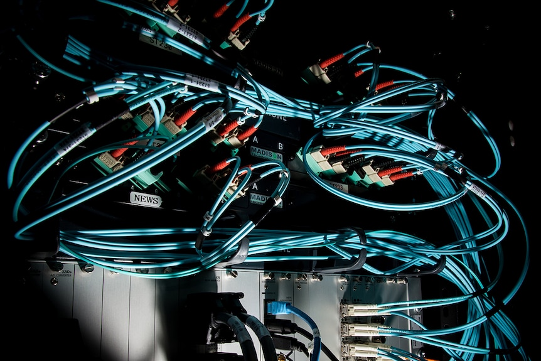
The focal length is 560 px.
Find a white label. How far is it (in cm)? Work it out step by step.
Position in the image: (159, 44)
Endpoints: (139, 36), (181, 53)
Size in pixels = sqrt((181 - 139)**2 + (53 - 36)**2) = 45 px
True size ~ 3.8 cm
Depth = focal length * true size / size in pixels = 560 * 3.8 / 45 = 47.3 cm
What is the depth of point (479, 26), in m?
0.625
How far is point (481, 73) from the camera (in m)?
0.636
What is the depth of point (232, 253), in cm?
44.2
